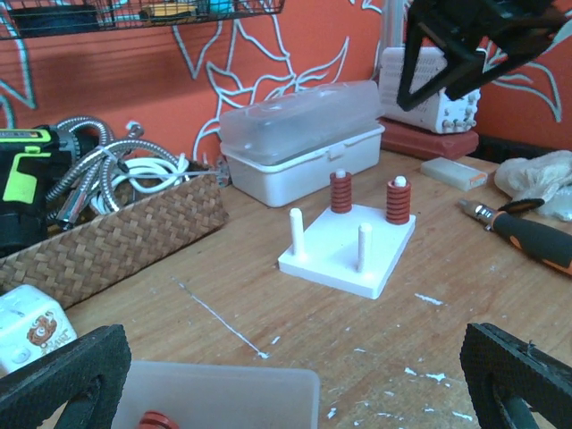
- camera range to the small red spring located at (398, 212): 0.44 m
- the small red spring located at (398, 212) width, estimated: 0.03 m
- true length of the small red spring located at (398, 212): 0.06 m
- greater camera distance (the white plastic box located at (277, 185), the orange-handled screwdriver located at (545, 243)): the white plastic box
